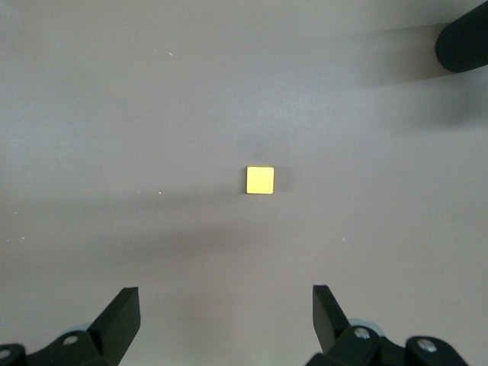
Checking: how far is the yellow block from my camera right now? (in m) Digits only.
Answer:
0.555
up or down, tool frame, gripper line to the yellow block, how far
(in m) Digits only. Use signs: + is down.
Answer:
-0.027
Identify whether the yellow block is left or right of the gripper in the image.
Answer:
right
